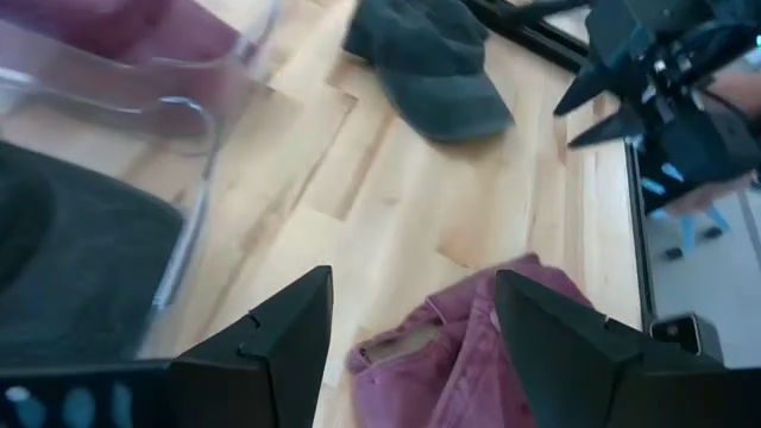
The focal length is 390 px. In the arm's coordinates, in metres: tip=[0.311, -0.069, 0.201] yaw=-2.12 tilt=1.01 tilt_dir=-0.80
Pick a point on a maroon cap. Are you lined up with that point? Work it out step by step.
Maroon cap: pixel (410, 321)
Spot straight below the gripper: (294, 401)
Gap right in the image ≈ 0.081 m
Gap up in the image ≈ 0.061 m
Image right, in the arm's axes = (cos(yaw), sin(yaw)) = (cos(-2.12), sin(-2.12)) = (-0.522, -0.853)
Image up, in the arm's axes = (-sin(yaw), cos(yaw)) = (0.853, -0.522)
Move = gap right * image right + gap up * image up = 0.081 * (-0.522, -0.853) + 0.061 * (0.853, -0.522) = (0.010, -0.101) m
Goal = tip + move = (0.311, -0.069) + (0.010, -0.101) = (0.321, -0.170) m
Distance to move = sqrt(0.010^2 + (-0.101)^2) = 0.101 m
Lined up (within 0.02 m)? 0.101 >= 0.02, so no
